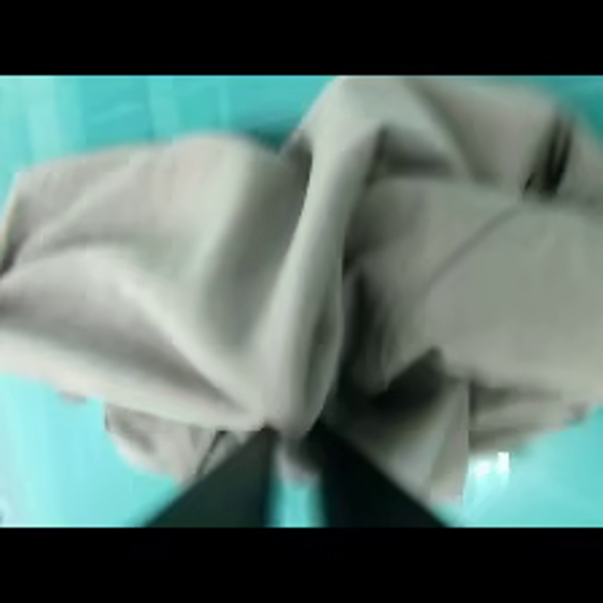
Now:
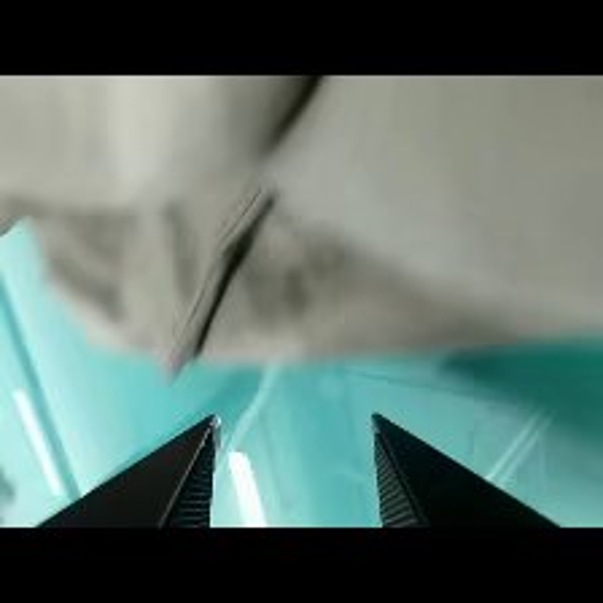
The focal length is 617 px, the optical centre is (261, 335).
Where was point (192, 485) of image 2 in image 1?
on the gripper
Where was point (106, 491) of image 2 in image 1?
on the gripper
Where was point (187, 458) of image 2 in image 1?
on the gripper
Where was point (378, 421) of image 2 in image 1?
on the gripper
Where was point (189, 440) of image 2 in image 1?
on the gripper
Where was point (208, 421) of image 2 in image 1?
on the gripper
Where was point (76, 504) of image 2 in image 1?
on the gripper
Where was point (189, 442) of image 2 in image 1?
on the gripper
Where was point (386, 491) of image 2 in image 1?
on the gripper
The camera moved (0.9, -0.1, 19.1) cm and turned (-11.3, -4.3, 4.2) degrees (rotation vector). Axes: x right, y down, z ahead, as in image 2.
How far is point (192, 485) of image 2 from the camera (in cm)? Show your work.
Same point in image 1: it moves with the camera, so can't triangulate
Depth ≈ 13.7 cm
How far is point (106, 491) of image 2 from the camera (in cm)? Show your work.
Same point in image 1: it moves with the camera, so can't triangulate
Depth ≈ 11.7 cm
